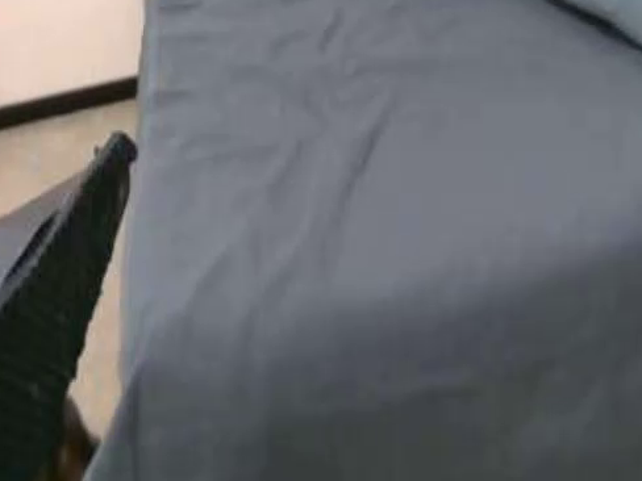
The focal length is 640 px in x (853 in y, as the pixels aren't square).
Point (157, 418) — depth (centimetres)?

38.0 cm

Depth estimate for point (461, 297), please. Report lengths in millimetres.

398 mm

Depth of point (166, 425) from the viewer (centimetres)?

38.0 cm

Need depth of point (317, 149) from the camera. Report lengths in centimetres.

55.2 cm

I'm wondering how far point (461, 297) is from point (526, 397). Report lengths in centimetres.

7.1 cm

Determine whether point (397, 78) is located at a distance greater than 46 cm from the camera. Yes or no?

yes

